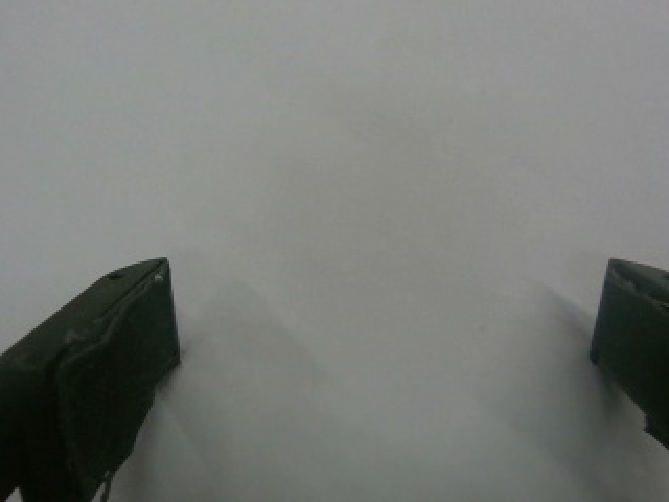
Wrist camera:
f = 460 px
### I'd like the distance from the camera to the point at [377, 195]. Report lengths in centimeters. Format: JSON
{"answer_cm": 12.7}

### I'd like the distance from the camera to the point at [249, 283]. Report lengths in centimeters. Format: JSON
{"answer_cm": 11.8}

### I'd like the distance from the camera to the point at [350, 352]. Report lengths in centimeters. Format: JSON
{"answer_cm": 11.0}

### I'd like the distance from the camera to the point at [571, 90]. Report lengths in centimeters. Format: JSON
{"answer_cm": 14.0}

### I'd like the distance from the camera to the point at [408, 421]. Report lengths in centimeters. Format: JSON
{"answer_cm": 10.4}

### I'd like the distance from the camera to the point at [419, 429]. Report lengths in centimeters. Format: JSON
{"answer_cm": 10.3}

